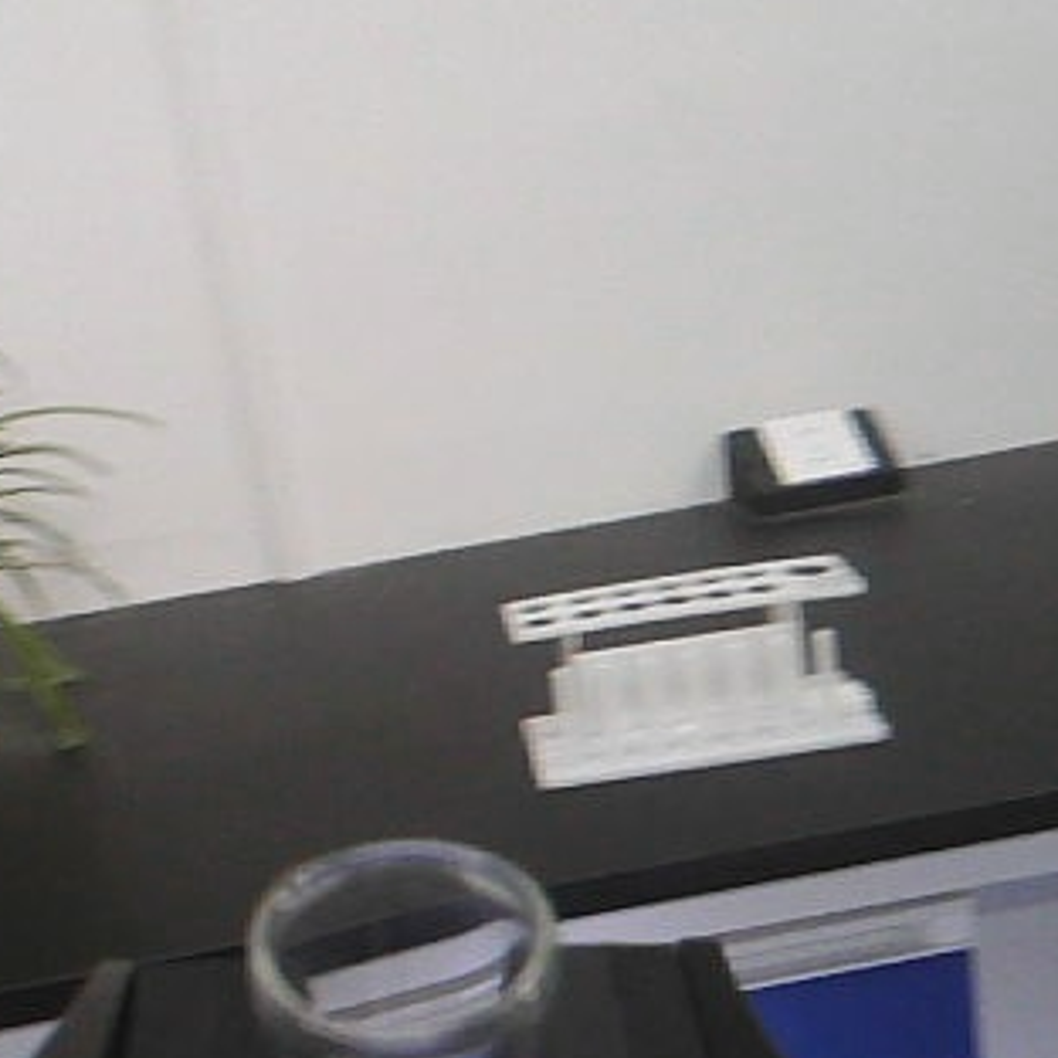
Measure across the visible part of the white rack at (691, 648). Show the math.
True size: about 12.3 cm
Edges: (680, 576), (709, 764)
Size in pixels = sqrt((709 - 680)^2 + (764 - 576)^2) = 190 px
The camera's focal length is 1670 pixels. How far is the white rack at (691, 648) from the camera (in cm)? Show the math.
Depth = focal length * true size / size in pixels = 1670 * 12.3 / 190 = 108.1 cm
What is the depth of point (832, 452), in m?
1.573
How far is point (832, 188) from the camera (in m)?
1.560
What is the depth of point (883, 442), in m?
1.585
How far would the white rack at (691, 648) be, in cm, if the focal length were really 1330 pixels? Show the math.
Depth = focal length * true size / size in pixels = 1330 * 12.3 / 190 = 86.1 cm
